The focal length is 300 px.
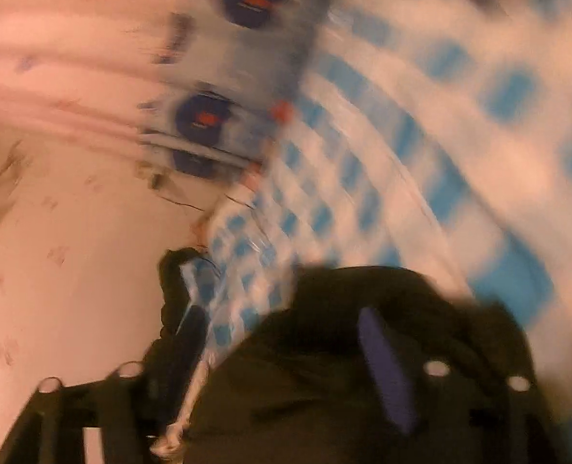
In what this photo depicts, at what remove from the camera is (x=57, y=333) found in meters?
0.88

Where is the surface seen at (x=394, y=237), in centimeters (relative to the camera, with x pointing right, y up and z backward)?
(11.1, -0.5, -29.2)

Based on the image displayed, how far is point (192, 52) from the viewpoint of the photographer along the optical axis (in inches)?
32.35

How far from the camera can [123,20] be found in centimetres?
71.4

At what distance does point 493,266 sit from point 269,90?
93.1 centimetres

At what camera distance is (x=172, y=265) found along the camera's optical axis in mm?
931

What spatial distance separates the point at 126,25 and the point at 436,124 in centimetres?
103.9

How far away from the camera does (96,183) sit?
1292 mm

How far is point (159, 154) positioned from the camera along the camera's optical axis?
42.81 inches

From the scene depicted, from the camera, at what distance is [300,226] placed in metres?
0.64

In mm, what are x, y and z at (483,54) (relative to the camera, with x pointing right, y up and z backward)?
(180, 162, -190)

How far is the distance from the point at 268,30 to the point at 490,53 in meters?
0.81

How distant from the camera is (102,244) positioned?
1.22m

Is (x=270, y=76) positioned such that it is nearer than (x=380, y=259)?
No

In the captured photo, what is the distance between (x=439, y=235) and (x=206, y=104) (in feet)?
3.08

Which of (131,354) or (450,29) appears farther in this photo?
(131,354)

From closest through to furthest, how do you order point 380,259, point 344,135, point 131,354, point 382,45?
point 380,259 → point 382,45 → point 344,135 → point 131,354

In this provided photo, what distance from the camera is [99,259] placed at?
117.3 cm

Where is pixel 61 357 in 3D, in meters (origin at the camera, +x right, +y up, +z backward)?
(-0.855, -0.473, -0.821)

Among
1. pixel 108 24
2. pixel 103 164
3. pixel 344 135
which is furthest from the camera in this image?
pixel 103 164

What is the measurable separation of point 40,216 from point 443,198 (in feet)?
5.51

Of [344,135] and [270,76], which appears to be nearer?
[344,135]

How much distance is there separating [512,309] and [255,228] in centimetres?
79.0
